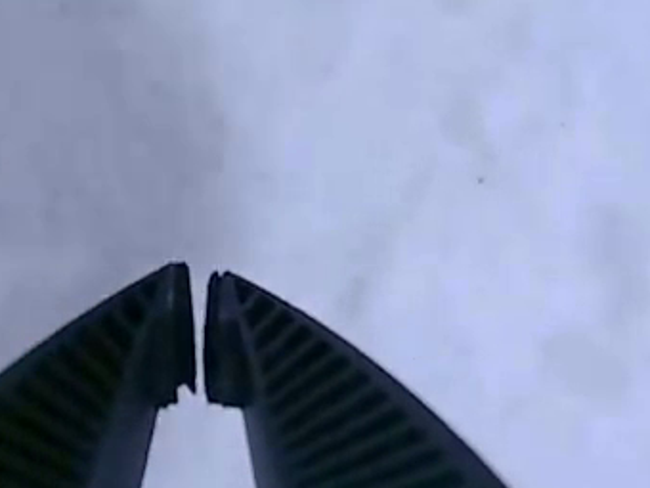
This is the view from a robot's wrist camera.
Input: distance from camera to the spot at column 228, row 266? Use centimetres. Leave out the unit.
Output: 13.2
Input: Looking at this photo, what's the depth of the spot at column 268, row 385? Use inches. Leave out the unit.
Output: 4.1
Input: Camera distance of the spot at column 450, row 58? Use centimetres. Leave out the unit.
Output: 12.7
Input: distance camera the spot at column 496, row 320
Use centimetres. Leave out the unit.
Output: 14.1
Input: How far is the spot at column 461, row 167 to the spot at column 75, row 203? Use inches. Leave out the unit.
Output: 2.3
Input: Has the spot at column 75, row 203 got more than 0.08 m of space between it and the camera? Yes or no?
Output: yes
